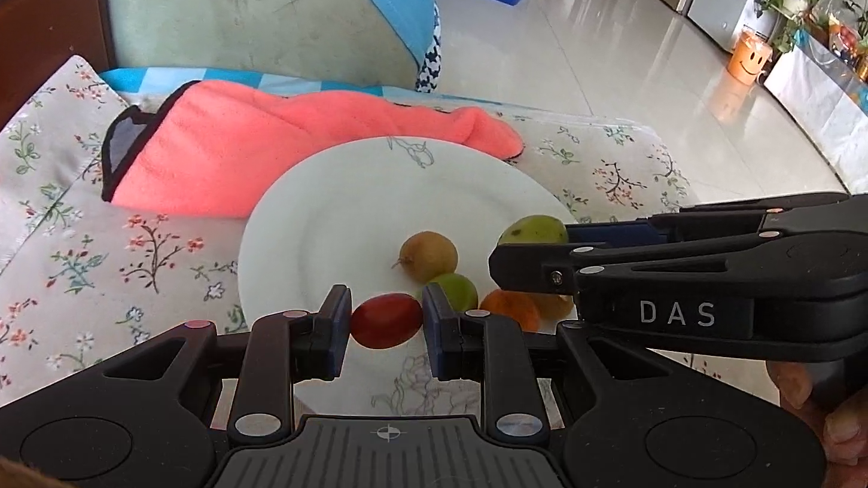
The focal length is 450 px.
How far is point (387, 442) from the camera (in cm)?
5.6
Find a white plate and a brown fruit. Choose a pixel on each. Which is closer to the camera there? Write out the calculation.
White plate: pixel (334, 220), depth ~ 25.3 cm
Brown fruit: pixel (427, 255), depth ~ 22.1 cm
Comparison: 22.1 < 25.3
Answer: brown fruit
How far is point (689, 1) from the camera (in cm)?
229.3
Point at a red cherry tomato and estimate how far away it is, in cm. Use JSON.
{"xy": [387, 320], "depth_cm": 13.7}
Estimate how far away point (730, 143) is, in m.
1.204
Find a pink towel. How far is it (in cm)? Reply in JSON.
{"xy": [218, 142], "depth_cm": 26.4}
